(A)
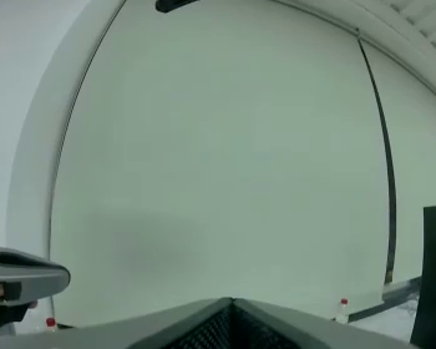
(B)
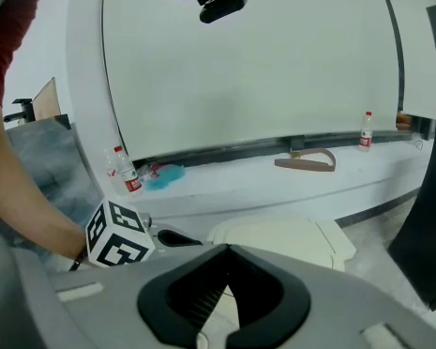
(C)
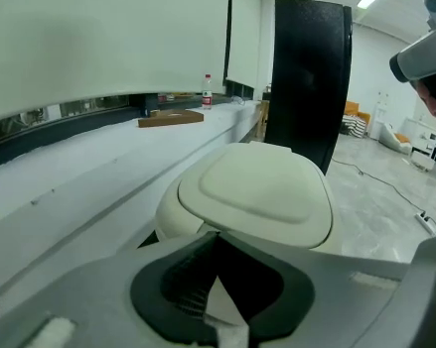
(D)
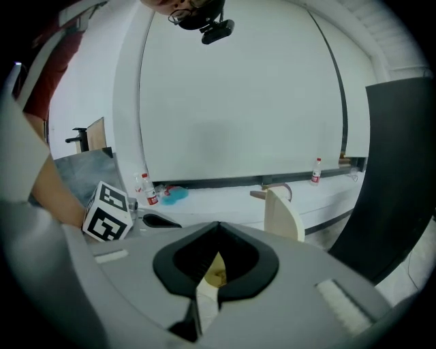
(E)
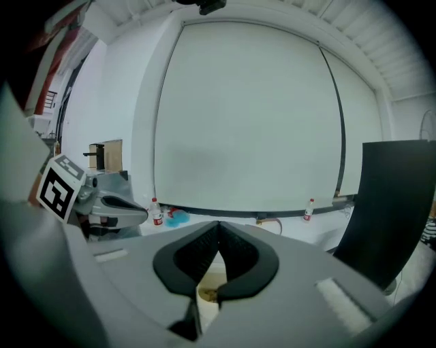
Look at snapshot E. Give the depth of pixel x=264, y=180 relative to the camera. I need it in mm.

704

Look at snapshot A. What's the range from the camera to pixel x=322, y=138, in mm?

856

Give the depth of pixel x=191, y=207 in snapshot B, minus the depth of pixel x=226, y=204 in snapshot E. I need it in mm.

-199

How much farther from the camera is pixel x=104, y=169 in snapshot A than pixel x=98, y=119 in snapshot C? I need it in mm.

269

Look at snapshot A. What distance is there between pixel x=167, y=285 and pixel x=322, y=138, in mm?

959

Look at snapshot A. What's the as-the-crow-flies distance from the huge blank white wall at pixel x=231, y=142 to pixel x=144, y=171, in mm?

363

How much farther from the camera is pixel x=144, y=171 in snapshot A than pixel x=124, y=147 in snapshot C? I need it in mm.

400

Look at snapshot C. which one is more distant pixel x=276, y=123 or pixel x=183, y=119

pixel x=276, y=123

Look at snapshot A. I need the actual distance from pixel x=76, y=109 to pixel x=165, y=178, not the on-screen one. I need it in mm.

532

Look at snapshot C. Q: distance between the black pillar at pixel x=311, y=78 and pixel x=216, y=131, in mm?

554

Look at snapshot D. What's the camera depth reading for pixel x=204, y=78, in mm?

495

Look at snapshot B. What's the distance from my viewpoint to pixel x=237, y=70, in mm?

508

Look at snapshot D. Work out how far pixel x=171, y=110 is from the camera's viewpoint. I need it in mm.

561

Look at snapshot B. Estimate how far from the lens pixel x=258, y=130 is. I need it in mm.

614

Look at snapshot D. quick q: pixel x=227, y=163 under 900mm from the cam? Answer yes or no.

yes

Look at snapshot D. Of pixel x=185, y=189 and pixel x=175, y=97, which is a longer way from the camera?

pixel x=185, y=189

